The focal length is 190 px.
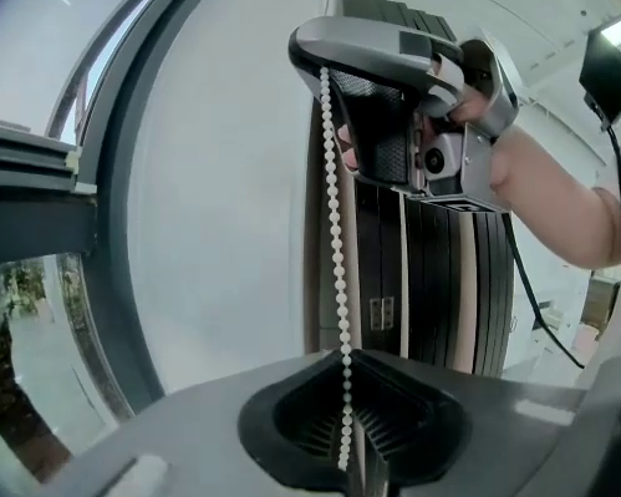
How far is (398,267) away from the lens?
9.33 inches

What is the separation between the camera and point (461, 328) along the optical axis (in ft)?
1.107

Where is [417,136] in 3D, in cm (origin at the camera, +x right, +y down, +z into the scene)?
(8.5, -9.5, 12.8)

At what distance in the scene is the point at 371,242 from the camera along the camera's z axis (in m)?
0.237

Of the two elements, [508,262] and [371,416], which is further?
[508,262]

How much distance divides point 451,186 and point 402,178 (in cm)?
4.1

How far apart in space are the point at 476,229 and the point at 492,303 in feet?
0.647

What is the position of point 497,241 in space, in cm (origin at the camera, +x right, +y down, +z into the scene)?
(43.0, -2.5, 31.2)

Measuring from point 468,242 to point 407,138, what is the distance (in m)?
0.339

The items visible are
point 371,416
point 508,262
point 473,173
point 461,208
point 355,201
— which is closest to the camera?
point 371,416

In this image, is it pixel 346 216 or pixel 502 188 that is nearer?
pixel 502 188

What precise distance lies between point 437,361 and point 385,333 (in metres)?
0.263

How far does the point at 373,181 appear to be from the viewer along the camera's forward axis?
0.141 meters

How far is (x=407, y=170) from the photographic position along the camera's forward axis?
13.5 cm

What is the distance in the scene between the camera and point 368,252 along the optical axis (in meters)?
0.238

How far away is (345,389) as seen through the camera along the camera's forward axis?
89mm

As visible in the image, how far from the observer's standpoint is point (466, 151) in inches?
3.56

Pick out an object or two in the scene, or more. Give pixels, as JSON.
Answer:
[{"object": "bead chain", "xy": [336, 258]}]
